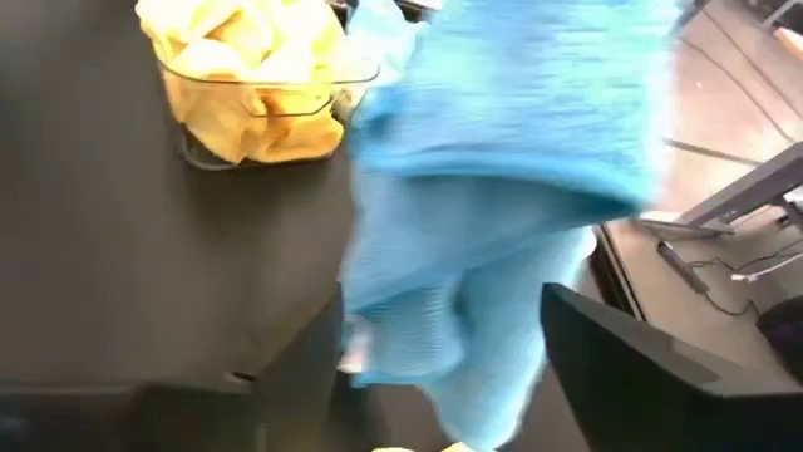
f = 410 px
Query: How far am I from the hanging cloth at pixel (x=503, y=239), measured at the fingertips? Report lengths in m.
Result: Approximately 0.022 meters.
